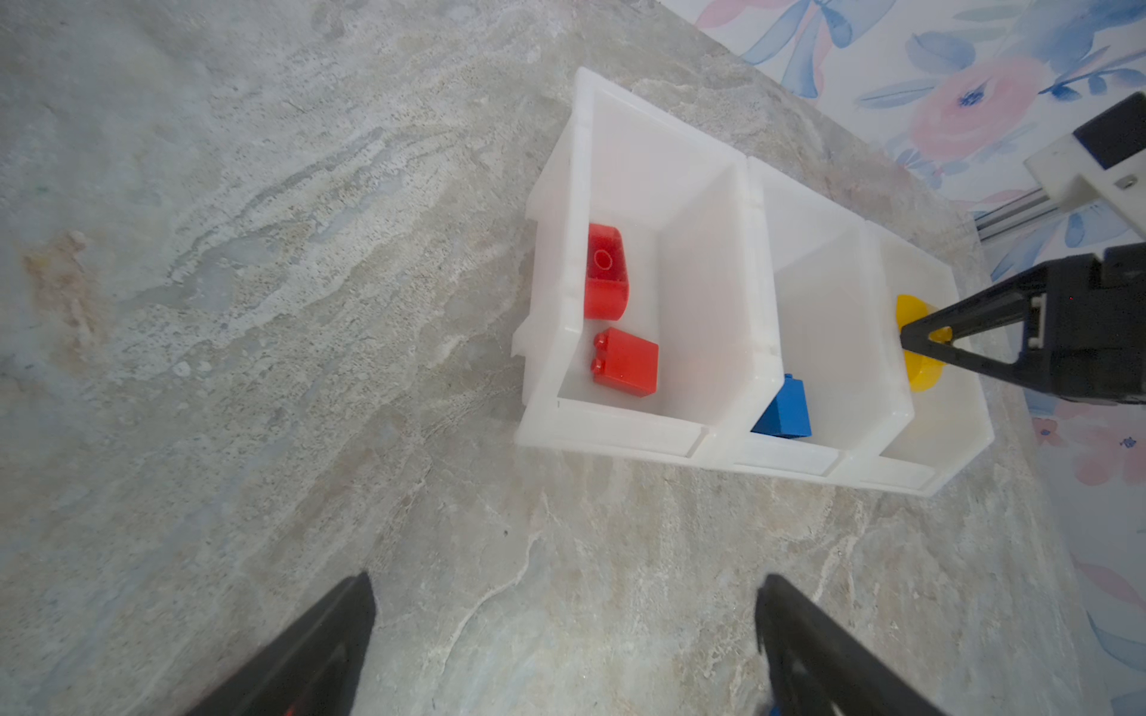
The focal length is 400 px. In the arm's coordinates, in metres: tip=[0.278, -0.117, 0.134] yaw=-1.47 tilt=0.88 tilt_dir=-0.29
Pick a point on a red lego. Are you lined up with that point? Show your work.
Red lego: at (622, 366)
Spot straight below the gripper: (457, 554)
Gap right in the picture ~ 0.090 m
Gap up in the picture ~ 0.097 m
Picture right, in the arm's axes = (cos(yaw), sin(yaw)) = (cos(-1.47), sin(-1.47)) = (0.101, -0.995)
Picture up, in the arm's axes = (-sin(yaw), cos(yaw)) = (0.995, 0.101)
Move = gap right * picture right + gap up * picture up = 0.090 * (0.101, -0.995) + 0.097 * (0.995, 0.101) = (0.106, -0.080) m
Target = tip + move = (0.278, -0.117) + (0.106, -0.080) = (0.384, -0.197) m
Distance to move = sqrt(0.106**2 + (-0.080)**2) = 0.133 m
Lined up (within 0.02 m)? 0.133 >= 0.02, so no
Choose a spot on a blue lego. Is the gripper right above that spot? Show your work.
Blue lego: at (782, 421)
Spot straight below the gripper: (457, 554)
Gap right in the picture ~ 0.205 m
Gap up in the picture ~ 0.071 m
Picture right, in the arm's axes = (cos(yaw), sin(yaw)) = (cos(-1.47), sin(-1.47)) = (0.101, -0.995)
Picture up, in the arm's axes = (-sin(yaw), cos(yaw)) = (0.995, 0.101)
Move = gap right * picture right + gap up * picture up = 0.205 * (0.101, -0.995) + 0.071 * (0.995, 0.101) = (0.091, -0.197) m
Target = tip + move = (0.278, -0.117) + (0.091, -0.197) = (0.369, -0.314) m
Distance to move = sqrt(0.091**2 + (-0.197)**2) = 0.217 m
Lined up (within 0.02 m)? 0.217 >= 0.02, so no
